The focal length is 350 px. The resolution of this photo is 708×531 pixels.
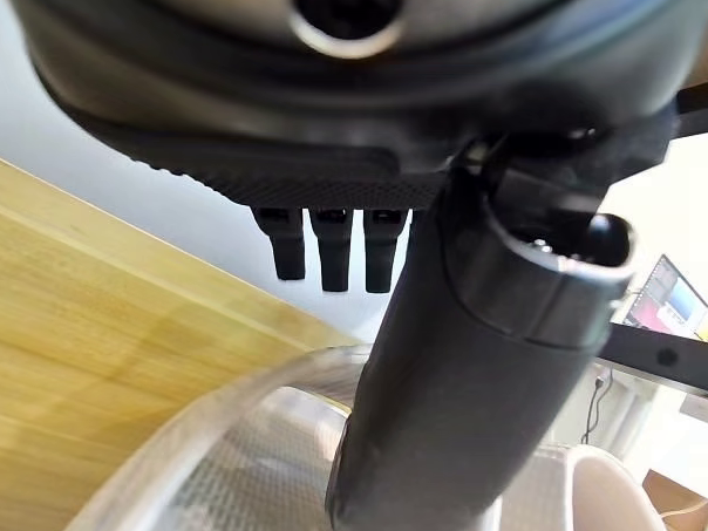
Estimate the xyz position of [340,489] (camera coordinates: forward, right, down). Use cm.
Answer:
(9.4, -0.3, 6.0)

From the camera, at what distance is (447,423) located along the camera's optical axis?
0.07 m

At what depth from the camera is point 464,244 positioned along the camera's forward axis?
54 mm

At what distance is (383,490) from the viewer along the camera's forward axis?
8.5cm

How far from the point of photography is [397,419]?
7.1cm

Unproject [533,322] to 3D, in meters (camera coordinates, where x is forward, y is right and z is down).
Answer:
(0.051, 0.027, 0.009)

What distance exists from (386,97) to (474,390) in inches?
1.96

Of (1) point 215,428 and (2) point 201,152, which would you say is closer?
(2) point 201,152

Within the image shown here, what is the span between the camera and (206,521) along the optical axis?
0.316ft

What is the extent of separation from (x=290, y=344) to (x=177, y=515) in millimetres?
143

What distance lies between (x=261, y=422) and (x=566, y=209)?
0.13 metres

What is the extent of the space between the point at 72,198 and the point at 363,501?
0.20 metres

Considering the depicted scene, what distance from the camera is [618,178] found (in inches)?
2.10

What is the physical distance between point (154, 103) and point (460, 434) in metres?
0.08

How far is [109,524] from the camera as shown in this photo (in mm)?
79

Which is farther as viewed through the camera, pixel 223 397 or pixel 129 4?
pixel 223 397

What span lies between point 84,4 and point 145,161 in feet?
0.09

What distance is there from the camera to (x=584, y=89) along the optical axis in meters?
0.04

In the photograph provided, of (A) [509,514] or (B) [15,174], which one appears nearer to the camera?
(A) [509,514]

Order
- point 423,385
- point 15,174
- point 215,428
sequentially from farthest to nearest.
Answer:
1. point 15,174
2. point 215,428
3. point 423,385

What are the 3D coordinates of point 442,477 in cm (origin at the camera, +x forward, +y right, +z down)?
(7.8, 2.0, 4.8)

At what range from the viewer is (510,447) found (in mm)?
69

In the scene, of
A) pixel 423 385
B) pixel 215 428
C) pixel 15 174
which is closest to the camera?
pixel 423 385
